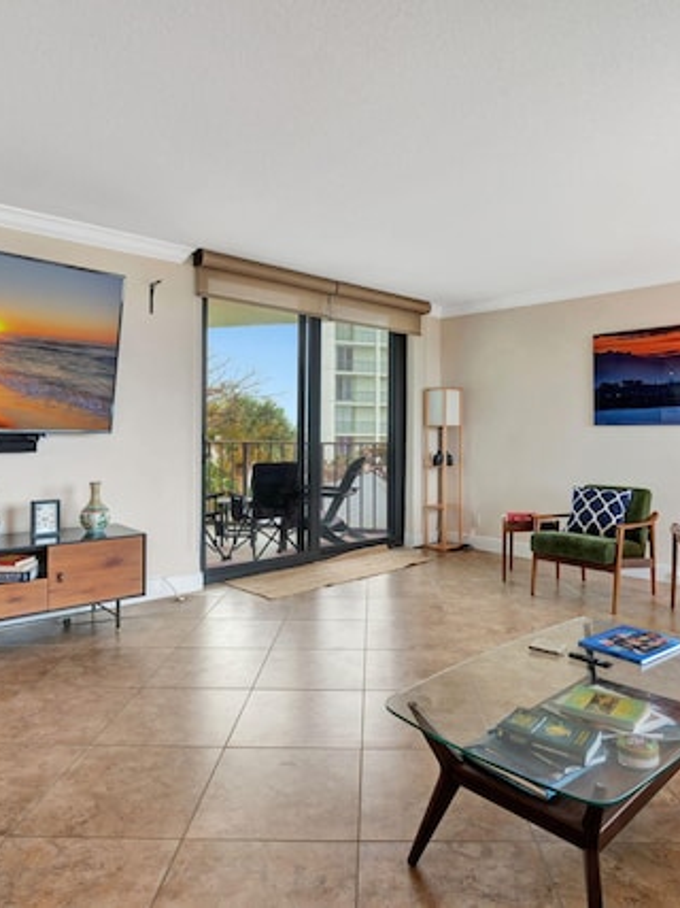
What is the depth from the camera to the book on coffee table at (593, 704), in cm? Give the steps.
Edge pixels: (560, 693), (648, 722)
Actual size across the line of sight ≈ 25.7 cm
Size in pixels = √((648 − 560)² + (722 − 693)²) = 93 px
Focal length ≈ 600 px
Distance from the camera = focal length × actual size / size in pixels = 600 × 25.7 / 93 = 165.8 cm
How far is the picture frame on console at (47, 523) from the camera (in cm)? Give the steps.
Edge pixels: (45, 499), (45, 542)
Actual size across the line of sight ≈ 23.6 cm
Size in pixels = 542 − 499 = 43 px
Distance from the camera = focal length × actual size / size in pixels = 600 × 23.6 / 43 = 329.3 cm
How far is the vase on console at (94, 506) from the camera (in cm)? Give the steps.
Edge pixels: (94, 481), (93, 538)
Actual size across the line of sight ≈ 32.5 cm
Size in pixels = √((94 − 93)² + (538 − 481)²) = 57 px
Distance from the camera = focal length × actual size / size in pixels = 600 × 32.5 / 57 = 342.1 cm
